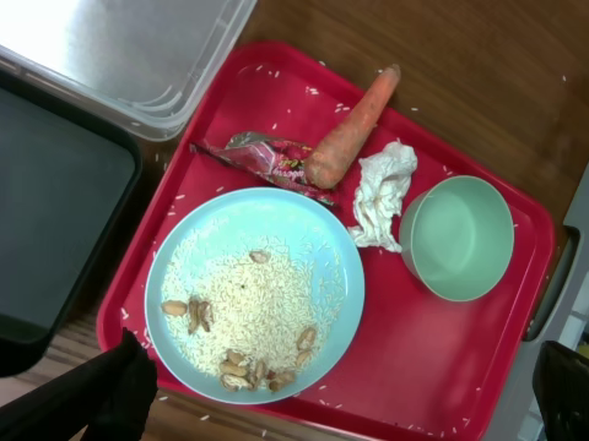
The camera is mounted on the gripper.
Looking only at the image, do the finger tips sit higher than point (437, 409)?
yes
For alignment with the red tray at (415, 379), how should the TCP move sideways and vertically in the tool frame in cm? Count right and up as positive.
[7.4, -25.9]
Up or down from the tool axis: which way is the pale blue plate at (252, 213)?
down
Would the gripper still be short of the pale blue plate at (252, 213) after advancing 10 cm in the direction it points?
yes
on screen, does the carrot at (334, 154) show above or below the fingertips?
above
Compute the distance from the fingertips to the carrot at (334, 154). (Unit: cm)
25.8
